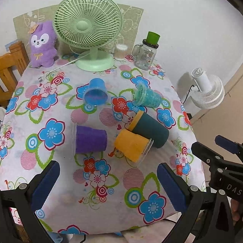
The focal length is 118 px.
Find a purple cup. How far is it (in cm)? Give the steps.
Pixel: (90, 139)
Edges: (90, 152), (92, 128)
Size in the image = sqrt((92 - 90)^2 + (152 - 128)^2) = 24 px
Physical size: about 5.6 cm
Depth = focal length * physical size / size in the image = 118 * 5.6 / 24 = 27.5 cm
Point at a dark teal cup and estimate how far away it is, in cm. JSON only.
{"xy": [150, 131], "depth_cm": 28.9}
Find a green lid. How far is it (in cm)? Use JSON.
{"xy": [153, 38], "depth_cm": 34.6}
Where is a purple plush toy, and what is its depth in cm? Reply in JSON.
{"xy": [42, 45], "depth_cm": 34.4}
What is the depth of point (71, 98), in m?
0.368
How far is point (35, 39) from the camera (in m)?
0.318
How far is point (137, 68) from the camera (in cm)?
48.6
